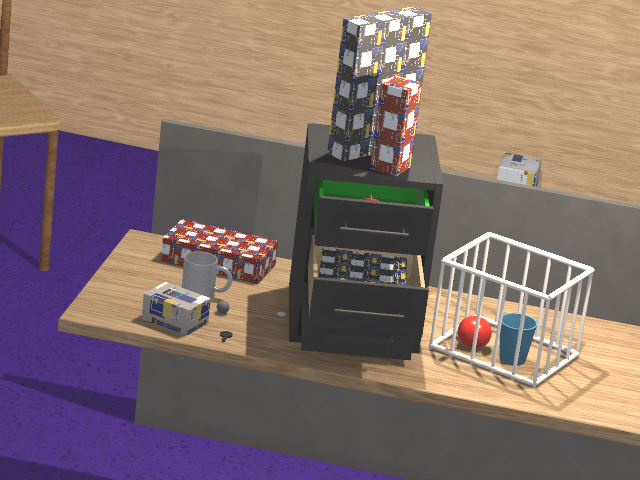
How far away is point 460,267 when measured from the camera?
4.739 metres

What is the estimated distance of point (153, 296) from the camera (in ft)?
15.711

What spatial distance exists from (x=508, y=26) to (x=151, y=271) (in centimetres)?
227.9

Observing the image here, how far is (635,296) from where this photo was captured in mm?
5315

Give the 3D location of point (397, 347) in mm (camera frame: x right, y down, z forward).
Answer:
(162, 225, 4731)

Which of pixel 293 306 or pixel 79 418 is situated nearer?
pixel 293 306

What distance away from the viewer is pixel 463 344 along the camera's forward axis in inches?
191.14

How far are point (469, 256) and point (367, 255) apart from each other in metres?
0.662

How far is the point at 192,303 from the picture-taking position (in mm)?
4778

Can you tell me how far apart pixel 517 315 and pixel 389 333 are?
1.317 ft

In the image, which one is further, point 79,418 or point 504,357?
point 79,418

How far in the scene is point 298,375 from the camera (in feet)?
15.448

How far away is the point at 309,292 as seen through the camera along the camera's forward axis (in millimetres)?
4663

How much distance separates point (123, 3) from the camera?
287.45 inches

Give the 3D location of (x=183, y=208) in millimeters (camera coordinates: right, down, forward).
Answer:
(-331, -76, 5480)

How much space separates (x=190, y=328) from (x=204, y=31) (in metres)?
2.631

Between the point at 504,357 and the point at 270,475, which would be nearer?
the point at 504,357
